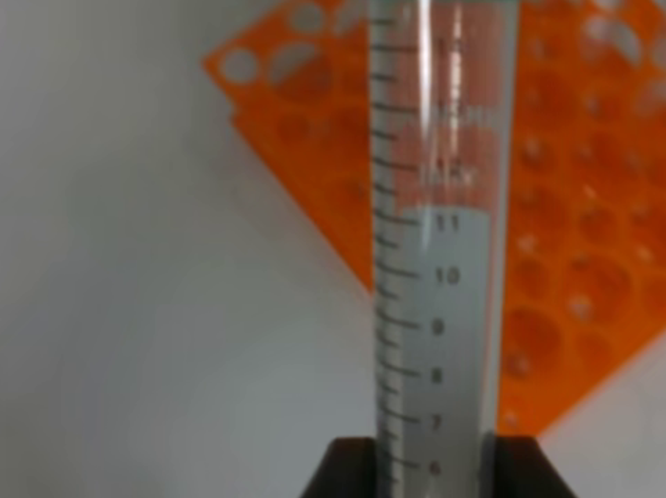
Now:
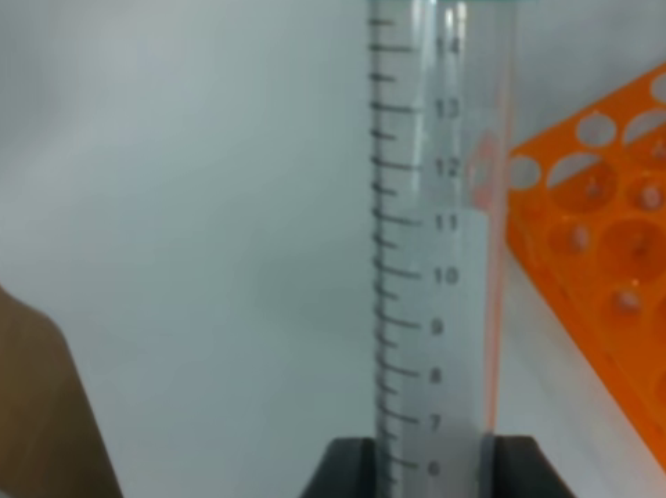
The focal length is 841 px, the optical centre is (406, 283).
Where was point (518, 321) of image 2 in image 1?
[264, 213]
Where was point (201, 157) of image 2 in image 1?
out of view
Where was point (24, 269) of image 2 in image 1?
out of view
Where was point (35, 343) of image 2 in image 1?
out of view
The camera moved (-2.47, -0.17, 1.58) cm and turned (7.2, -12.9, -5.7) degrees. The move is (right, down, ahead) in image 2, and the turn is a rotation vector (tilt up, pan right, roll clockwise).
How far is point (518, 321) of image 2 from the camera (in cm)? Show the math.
Same point in image 1: (264, 213)
Lens distortion: small
Without the rotation = (264, 213) rotated by (-7.2, 12.9, 5.7) degrees = (457, 315)
Parallax in x = 457 - 518 = -61 px
Pixels from centre = 457 - 406 = 51 px
Depth = (focal length * move right - pixels from centre * move ahead) / parallax = (841 * (-2.47) - 51 * 1.58) / (-61) = (-2077.27 - 80.58) / (-61) = -2157.85 / (-61) = 35.4 cm
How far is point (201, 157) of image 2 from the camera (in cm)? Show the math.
Same point in image 1: out of view, so can't triangulate
Depth ≈ 41.8 cm
